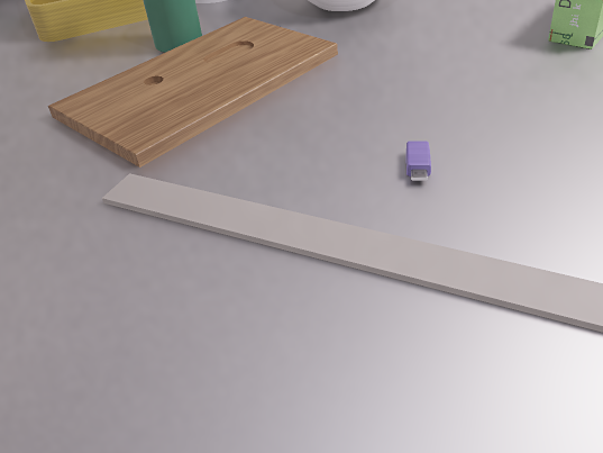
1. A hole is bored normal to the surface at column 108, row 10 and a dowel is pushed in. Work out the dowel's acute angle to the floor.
0°.
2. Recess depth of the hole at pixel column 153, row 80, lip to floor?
0.4 centimetres.
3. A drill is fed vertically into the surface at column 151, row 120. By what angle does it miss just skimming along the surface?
90°.
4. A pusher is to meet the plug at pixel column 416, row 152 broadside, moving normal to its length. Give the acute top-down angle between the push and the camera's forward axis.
83°.
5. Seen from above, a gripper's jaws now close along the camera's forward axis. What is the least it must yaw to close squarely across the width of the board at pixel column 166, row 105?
48°.
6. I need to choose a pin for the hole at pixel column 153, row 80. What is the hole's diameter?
1.3 centimetres.
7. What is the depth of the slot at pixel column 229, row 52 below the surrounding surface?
0.3 centimetres.
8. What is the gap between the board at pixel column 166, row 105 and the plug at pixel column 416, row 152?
11.2 centimetres.
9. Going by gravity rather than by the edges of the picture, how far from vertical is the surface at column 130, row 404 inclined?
90°.
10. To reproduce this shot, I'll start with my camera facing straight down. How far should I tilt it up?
49°.
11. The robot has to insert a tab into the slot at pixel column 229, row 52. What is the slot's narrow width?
2.0 centimetres.
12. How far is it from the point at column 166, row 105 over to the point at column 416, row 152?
16.0 centimetres.
